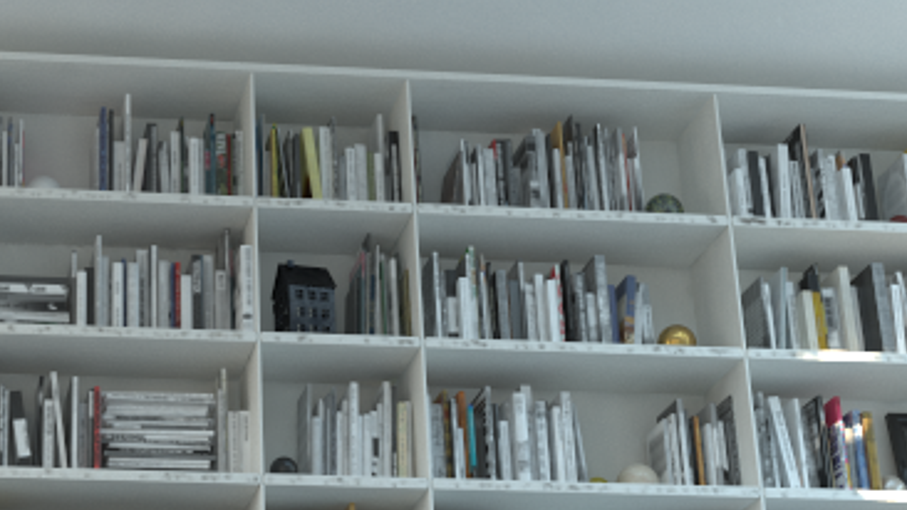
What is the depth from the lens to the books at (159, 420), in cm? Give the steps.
Opposite edges: (103, 421), (214, 420)
Physical size across the line of sight ≈ 28.3 cm
Size in pixels = √((214 − 103)² + (421 − 420)²) = 111 px
Focal length ≈ 2200 px
Distance from the camera = focal length × physical size ÷ size in pixels = 2200 × 28.3 ÷ 111 = 560.9 cm
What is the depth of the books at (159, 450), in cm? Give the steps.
Opposite edges: (102, 453), (214, 453)
Physical size across the line of sight ≈ 28.2 cm
Size in pixels = 214 − 102 = 112 px
Distance from the camera = focal length × physical size ÷ size in pixels = 2200 × 28.2 ÷ 112 = 553.9 cm
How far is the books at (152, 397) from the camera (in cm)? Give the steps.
Opposite edges: (103, 397), (212, 398)
Physical size across the line of sight ≈ 27.9 cm
Size in pixels = √((212 − 103)² + (398 − 397)²) = 109 px
Distance from the camera = focal length × physical size ÷ size in pixels = 2200 × 27.9 ÷ 109 = 563.1 cm
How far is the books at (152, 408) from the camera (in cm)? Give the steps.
Opposite edges: (102, 409), (215, 410)
Physical size across the line of sight ≈ 28.7 cm
Size in pixels = √((215 − 102)² + (410 − 409)²) = 113 px
Distance from the camera = focal length × physical size ÷ size in pixels = 2200 × 28.7 ÷ 113 = 558.8 cm
